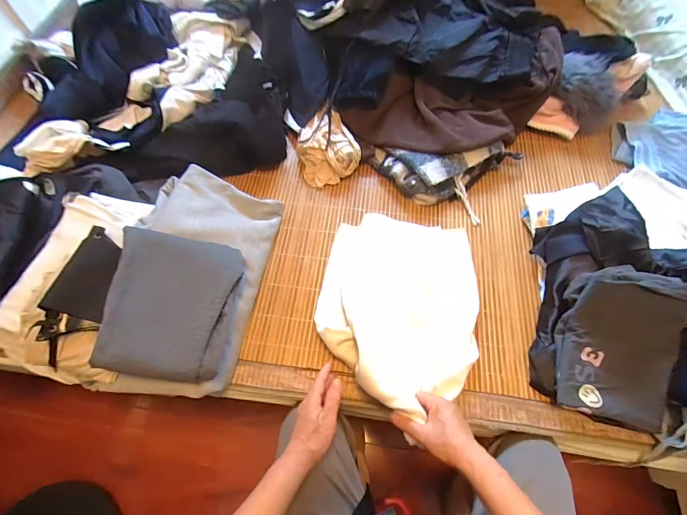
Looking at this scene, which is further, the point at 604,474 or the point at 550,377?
the point at 604,474

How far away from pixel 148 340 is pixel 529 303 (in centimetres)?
67.0

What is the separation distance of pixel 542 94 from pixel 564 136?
0.12m

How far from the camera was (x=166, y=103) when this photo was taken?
0.77 meters

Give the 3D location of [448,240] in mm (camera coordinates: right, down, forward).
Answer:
(219, -36, 722)

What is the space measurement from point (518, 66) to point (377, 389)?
30.64 inches

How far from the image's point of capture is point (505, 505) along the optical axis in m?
0.38

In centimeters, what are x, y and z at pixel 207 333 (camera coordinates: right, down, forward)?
(-20.8, 11.7, 53.1)

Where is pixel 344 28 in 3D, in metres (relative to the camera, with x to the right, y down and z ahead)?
(0.003, -0.532, 0.802)

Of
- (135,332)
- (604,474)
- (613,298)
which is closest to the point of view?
(135,332)

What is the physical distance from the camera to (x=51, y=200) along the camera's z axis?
651mm

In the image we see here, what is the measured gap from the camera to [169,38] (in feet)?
2.69

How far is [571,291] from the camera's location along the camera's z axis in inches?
24.02

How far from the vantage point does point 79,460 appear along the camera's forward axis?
1.08 meters

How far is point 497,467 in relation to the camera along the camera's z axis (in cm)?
41.7

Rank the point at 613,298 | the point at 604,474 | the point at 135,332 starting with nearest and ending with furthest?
the point at 135,332 < the point at 613,298 < the point at 604,474

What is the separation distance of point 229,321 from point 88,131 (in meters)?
0.60

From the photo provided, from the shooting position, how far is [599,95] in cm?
79.6

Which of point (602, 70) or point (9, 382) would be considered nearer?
point (602, 70)

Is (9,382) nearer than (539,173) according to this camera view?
No

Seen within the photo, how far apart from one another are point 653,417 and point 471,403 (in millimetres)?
274

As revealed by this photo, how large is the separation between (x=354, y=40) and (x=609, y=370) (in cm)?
81.3

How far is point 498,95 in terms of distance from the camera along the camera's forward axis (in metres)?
0.84
